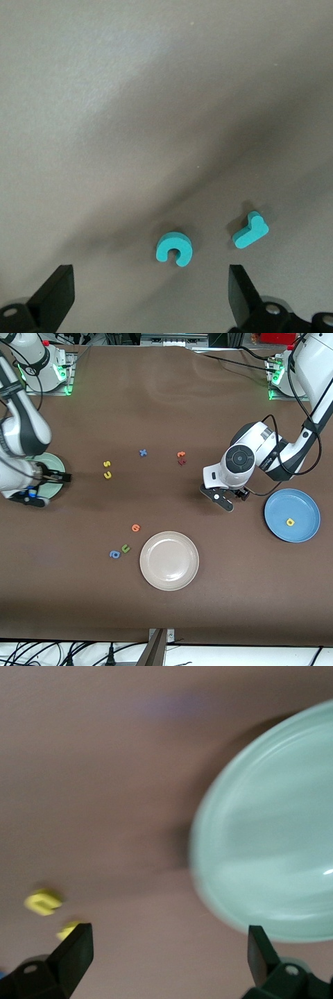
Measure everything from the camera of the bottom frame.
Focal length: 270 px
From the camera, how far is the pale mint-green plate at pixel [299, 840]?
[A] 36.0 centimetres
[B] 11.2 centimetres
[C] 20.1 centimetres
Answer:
C
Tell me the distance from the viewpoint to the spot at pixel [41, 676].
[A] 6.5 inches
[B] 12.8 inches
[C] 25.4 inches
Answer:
A
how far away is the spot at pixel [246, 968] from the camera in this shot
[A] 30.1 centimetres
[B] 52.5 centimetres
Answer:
A
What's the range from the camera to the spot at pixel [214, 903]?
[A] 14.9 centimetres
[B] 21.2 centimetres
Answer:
B
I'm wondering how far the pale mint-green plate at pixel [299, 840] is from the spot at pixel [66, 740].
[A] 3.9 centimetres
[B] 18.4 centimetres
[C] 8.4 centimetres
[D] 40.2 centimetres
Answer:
B
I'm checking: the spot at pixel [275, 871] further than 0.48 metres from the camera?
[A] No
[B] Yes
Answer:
A
